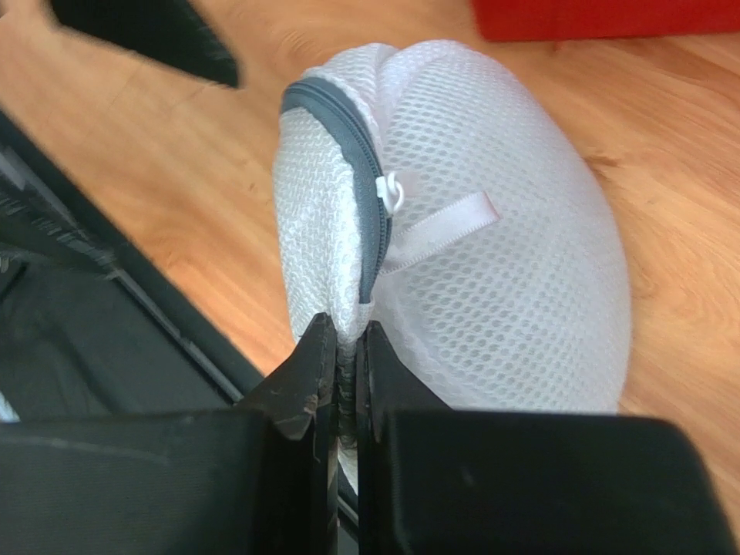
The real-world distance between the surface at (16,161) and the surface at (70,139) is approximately 2 in.
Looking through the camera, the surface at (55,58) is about 15 in away.
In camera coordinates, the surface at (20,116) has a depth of 15 in.
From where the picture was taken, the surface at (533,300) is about 7 in away.
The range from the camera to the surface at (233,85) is 7 in.
